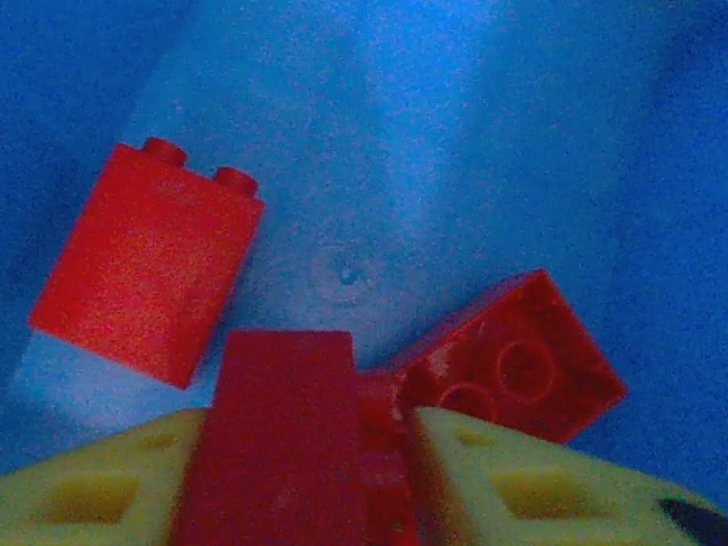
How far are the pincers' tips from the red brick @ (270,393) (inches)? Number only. 0.7
